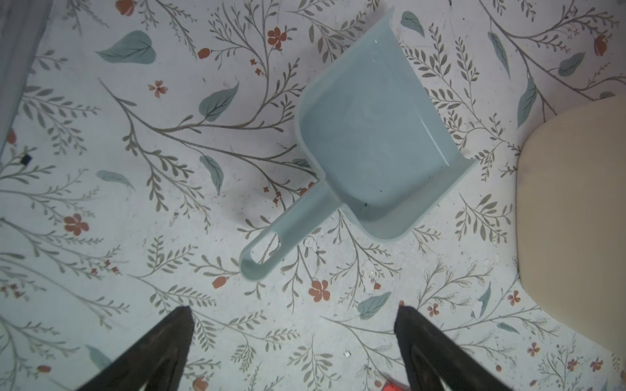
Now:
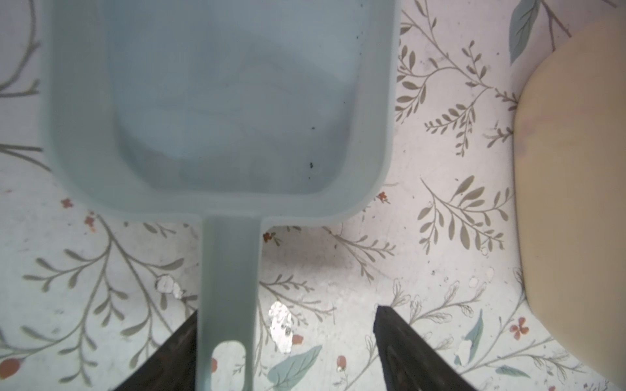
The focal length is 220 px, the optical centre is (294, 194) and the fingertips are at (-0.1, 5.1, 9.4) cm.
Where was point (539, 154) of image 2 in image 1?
[532, 184]
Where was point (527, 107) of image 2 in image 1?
[526, 155]
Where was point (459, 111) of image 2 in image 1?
[485, 154]
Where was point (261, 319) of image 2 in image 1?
[358, 270]
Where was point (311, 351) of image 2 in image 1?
[384, 294]
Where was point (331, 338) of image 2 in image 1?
[397, 288]
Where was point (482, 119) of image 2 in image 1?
[498, 160]
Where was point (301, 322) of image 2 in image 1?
[381, 275]
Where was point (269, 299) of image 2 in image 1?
[364, 258]
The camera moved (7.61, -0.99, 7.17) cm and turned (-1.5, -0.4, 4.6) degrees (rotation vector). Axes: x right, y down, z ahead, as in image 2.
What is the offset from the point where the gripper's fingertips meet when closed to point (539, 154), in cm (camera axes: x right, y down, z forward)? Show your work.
Same point in image 1: (532, 184)
Lens distortion: small
Corrected for the turn = (532, 184) rotated by (1.5, 0.4, -4.6) degrees = (534, 159)
Parallax in x = 534 − 539 = -5 px, too small to triangulate
Estimated depth ≈ 11.0 cm
Right of the camera = (x − centre x) × depth / focal length = (539 − 294) × 11.0 / 220 = 12.2 cm
Down from the camera = (y − centre y) × depth / focal length = (154 − 194) × 11.0 / 220 = -2.0 cm
From the fingertips = (right, down, depth) − fingertips = (12.2, -2.0, 11.0) − (-0.1, 5.1, 9.4) = (12.3, -7.1, 1.6) cm
Is that point where the fingertips would close? no
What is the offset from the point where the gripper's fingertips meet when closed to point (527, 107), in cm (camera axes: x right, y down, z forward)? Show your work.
Same point in image 1: (526, 155)
Lens distortion: small
Corrected for the turn = (526, 155) rotated by (1.5, 0.4, -4.6) degrees = (527, 130)
Parallax in y = 130 − 107 = 23 px
Pixels from centre = 130 − 194 = -64 px
Depth = (focal length × move down − pixels from centre × move ahead) / parallax = (220 × (-0.99) − (-64) × 7.17) / 23 = (-217.8 − (-458.88)) / 23 = 241.08 / 23 = 10.5 cm
Right of the camera ≈ 11.2 cm
Down from the camera ≈ -3.9 cm
From the fingertips = (right, down, depth) − fingertips = (11.2, -3.9, 10.5) − (-0.1, 5.1, 9.4) = (11.3, -9.0, 1.1) cm
Is that point where the fingertips would close? no
